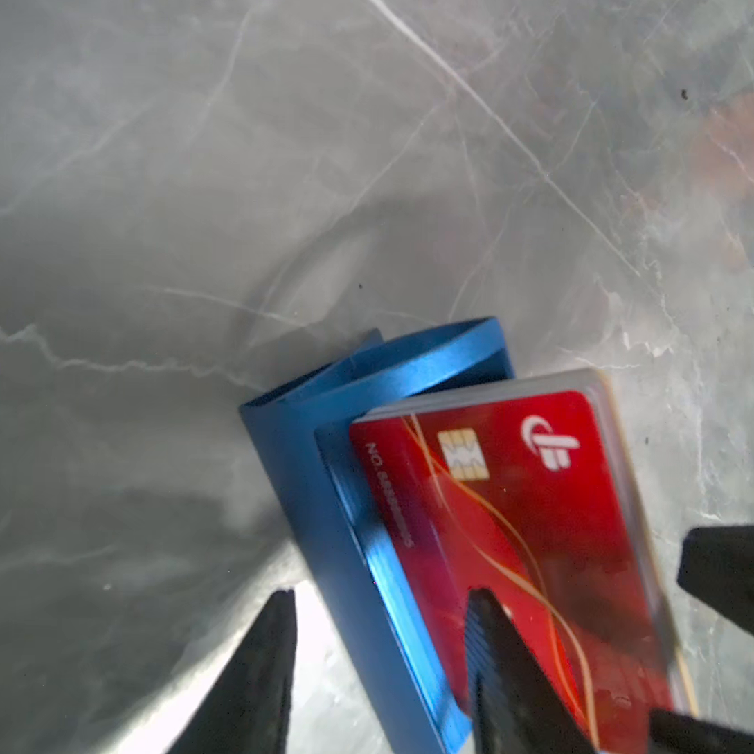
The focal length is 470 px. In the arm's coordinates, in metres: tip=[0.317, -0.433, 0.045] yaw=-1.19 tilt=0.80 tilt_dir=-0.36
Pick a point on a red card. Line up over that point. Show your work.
Red card: at (509, 529)
Going straight down, the gripper lands at: (384, 618)
Error right in the image ≈ 0.018 m
Error up in the image ≈ 0.016 m
Image right, in the arm's axes = (cos(yaw), sin(yaw)) = (cos(-1.19), sin(-1.19)) = (0.372, -0.928)
Image up, in the arm's axes = (-sin(yaw), cos(yaw)) = (0.928, 0.372)
Move = error right × image right + error up × image up = 0.018 × (0.372, -0.928) + 0.016 × (0.928, 0.372) = (0.022, -0.011) m
New position = tip + move = (0.317, -0.433) + (0.022, -0.011) = (0.339, -0.444) m
Distance to move = √(0.022² + (-0.011)²) = 0.025 m
Lined up before moving (within 0.02 m)? 0.025 ≥ 0.02, so no
